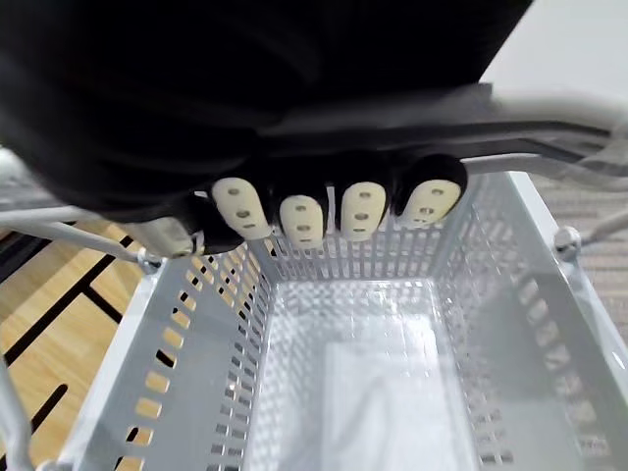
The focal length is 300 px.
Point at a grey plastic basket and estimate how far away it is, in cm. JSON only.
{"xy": [439, 347], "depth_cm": 32.7}
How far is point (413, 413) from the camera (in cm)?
29.8
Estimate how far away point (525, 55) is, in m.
0.14
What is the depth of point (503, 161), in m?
0.07
